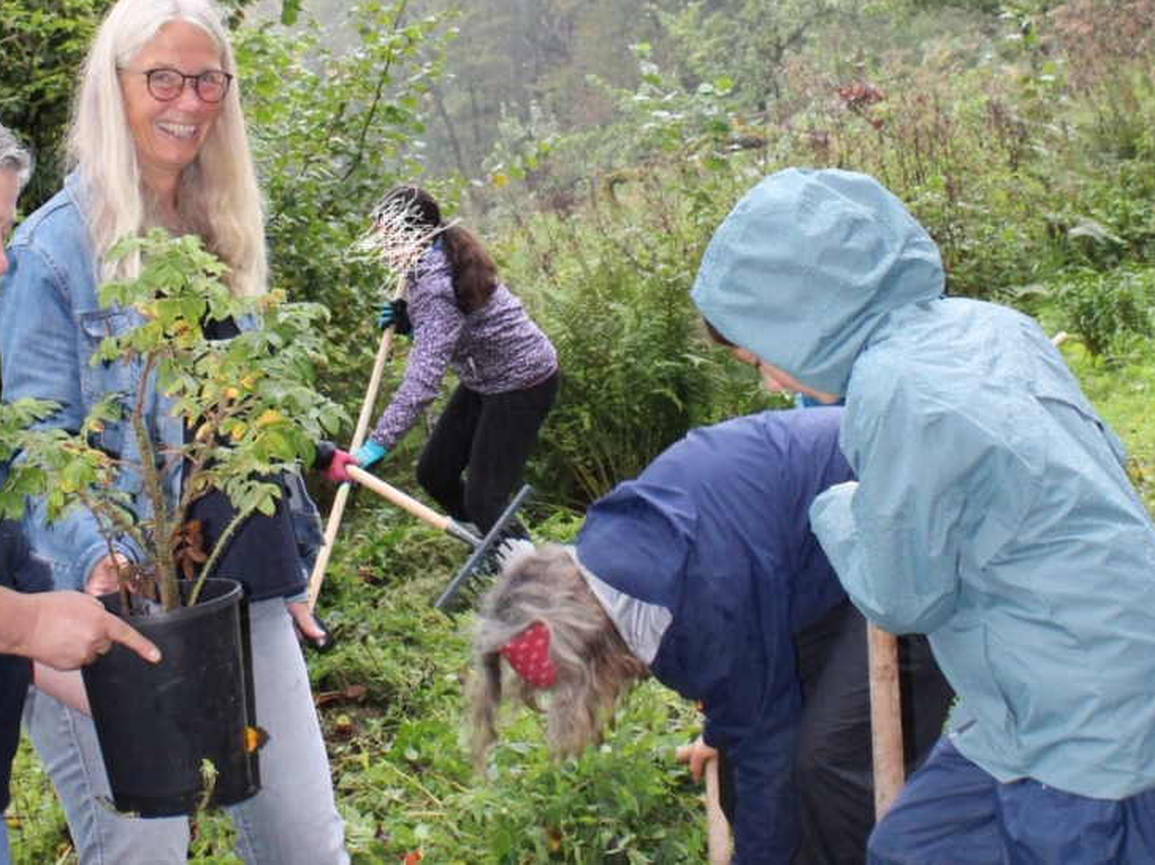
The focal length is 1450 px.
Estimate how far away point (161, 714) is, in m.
2.193
